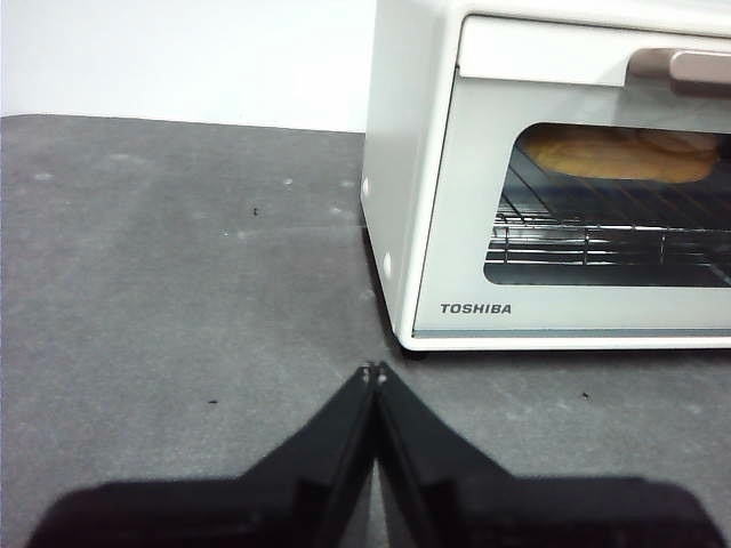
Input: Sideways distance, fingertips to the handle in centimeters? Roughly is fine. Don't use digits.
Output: thirteen centimetres to the right
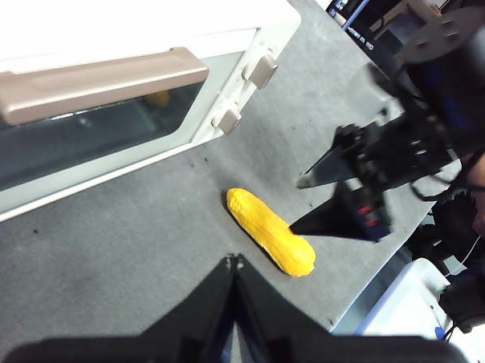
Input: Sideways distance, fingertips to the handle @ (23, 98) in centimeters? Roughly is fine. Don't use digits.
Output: ten centimetres to the left
